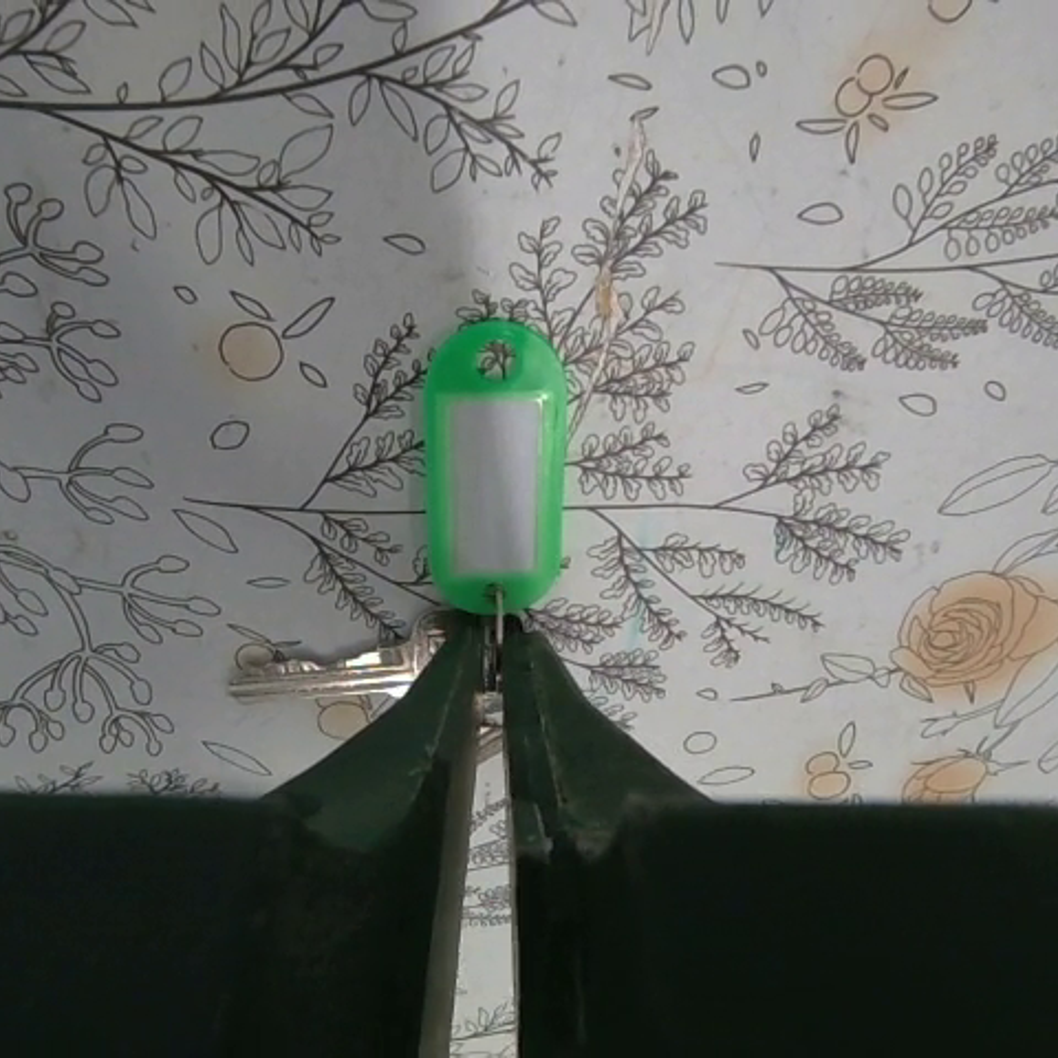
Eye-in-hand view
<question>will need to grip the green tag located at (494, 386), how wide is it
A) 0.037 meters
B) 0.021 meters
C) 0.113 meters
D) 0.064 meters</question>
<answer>B</answer>
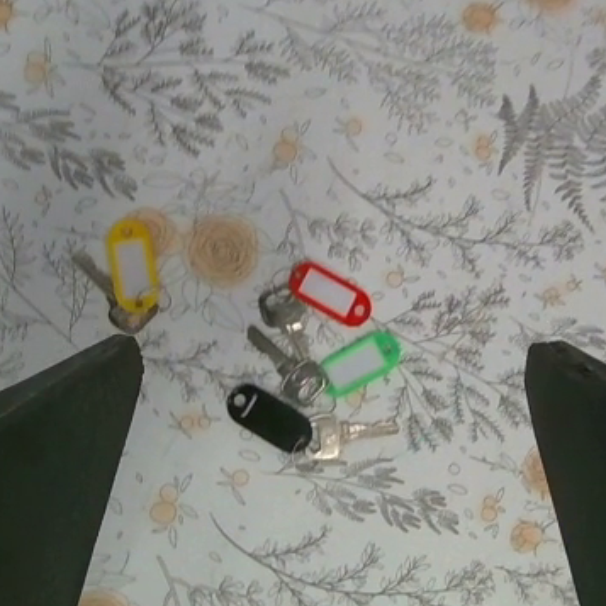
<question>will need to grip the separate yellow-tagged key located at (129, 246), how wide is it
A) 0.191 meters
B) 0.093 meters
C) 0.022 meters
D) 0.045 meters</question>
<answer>C</answer>
